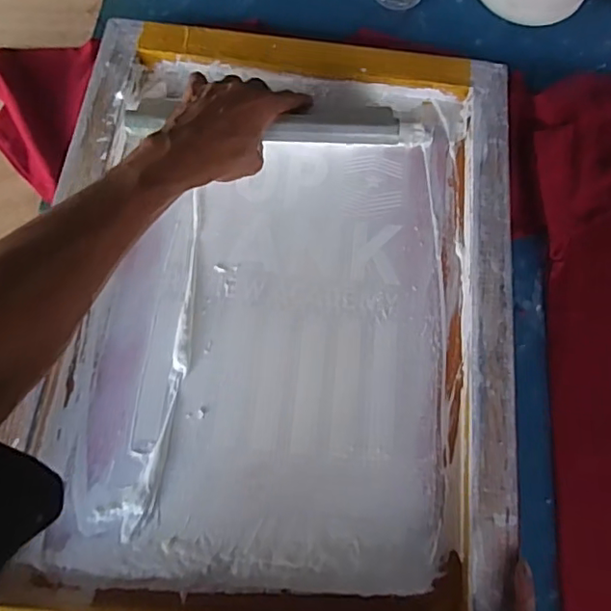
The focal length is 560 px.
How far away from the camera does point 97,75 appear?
1.961 feet

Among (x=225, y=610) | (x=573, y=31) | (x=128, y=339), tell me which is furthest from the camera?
(x=573, y=31)

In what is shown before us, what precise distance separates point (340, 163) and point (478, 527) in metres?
0.38

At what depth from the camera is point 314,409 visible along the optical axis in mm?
552

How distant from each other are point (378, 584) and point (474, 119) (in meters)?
0.47

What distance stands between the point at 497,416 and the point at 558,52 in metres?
0.46

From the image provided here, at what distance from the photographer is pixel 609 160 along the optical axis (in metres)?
0.61

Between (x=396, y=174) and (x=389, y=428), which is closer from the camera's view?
(x=389, y=428)

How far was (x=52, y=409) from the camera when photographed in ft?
1.81

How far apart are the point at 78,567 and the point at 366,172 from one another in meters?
0.45

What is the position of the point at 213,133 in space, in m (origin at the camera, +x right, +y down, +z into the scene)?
(-0.074, -0.142, 0.447)

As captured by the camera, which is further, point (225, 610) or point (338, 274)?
point (338, 274)

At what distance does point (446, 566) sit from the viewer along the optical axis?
1.714 ft

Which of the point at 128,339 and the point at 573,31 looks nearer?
the point at 128,339

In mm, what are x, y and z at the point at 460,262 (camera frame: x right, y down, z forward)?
(164, -49, 583)

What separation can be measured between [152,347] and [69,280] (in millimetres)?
202

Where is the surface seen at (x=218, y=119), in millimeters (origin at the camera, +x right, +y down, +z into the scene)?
(-71, -157, 453)

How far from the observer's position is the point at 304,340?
567 mm

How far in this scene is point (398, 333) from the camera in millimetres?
567

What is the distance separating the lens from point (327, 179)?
601 mm

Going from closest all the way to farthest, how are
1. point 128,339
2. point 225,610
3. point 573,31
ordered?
point 225,610
point 128,339
point 573,31

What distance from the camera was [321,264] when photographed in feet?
1.91

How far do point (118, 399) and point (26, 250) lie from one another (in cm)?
23.3
